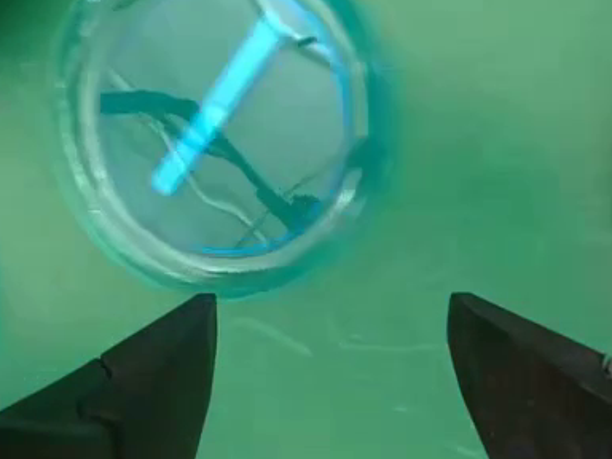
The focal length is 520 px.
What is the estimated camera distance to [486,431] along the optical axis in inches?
3.65

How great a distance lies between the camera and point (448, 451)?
0.223 metres

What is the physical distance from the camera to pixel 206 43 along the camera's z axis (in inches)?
8.83

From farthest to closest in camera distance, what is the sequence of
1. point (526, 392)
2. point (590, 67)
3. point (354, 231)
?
point (354, 231), point (590, 67), point (526, 392)

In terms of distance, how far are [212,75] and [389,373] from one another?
151mm

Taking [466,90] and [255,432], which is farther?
[255,432]

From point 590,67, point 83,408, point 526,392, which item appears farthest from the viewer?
point 590,67

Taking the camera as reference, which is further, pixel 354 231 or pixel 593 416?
pixel 354 231

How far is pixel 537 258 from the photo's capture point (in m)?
0.200

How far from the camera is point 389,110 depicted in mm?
207

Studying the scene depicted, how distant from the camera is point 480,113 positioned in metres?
0.198

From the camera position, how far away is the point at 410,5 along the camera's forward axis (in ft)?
0.651

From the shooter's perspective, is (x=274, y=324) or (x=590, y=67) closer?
(x=590, y=67)

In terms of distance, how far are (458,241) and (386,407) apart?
3.13 inches

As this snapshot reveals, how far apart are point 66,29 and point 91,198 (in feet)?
0.271

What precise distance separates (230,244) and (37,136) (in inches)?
4.64

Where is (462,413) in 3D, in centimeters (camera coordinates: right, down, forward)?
(6.5, 7.7, 21.9)

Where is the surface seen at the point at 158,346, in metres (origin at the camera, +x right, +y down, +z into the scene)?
(-0.023, 0.018, 0.078)

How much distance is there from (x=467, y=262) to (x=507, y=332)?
12.5 cm

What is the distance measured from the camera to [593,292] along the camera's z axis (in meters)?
0.196

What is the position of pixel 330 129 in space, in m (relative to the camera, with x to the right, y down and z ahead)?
(0.010, -0.041, 0.215)

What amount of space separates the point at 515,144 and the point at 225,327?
14.9 cm

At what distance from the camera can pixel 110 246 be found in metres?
0.256
